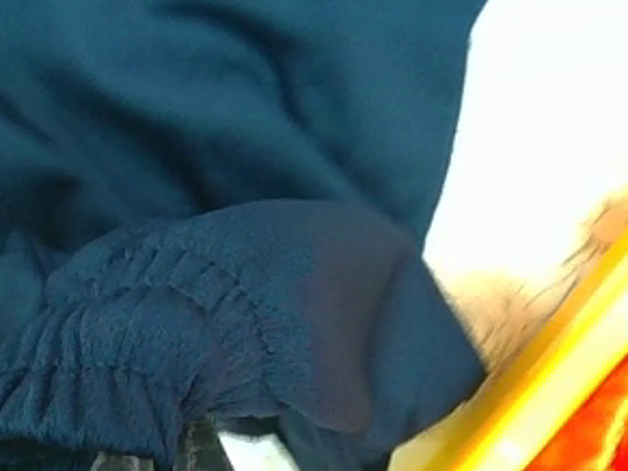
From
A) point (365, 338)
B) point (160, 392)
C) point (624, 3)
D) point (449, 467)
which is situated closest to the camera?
point (160, 392)

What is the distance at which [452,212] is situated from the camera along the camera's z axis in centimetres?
26.5

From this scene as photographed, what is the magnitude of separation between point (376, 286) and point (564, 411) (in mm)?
55

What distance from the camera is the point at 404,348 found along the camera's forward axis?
20.2cm

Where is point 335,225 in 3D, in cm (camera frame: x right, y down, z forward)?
(0.4, -0.2, 19.0)

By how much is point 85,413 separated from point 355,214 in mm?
85

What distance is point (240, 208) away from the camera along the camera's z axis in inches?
7.08

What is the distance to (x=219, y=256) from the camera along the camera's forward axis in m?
0.166

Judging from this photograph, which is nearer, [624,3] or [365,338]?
[365,338]

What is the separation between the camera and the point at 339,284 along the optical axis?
0.184 meters

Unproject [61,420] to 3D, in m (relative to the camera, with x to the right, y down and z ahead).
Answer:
(-0.042, 0.030, 0.134)

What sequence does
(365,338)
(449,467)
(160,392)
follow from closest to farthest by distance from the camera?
(160,392) < (365,338) < (449,467)

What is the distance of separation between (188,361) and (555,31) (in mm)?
165

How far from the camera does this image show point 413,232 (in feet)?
0.791

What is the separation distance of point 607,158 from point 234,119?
112 millimetres

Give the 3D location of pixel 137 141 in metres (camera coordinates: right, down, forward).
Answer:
(-0.049, -0.026, 0.233)

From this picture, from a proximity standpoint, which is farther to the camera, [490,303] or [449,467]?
[490,303]

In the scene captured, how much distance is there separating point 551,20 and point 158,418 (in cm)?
18.0

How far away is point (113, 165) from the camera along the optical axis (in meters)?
0.235

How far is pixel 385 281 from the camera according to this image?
19.8cm

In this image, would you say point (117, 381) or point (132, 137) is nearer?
point (117, 381)

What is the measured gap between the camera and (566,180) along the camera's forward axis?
0.870 feet

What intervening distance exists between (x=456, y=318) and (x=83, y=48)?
0.119m
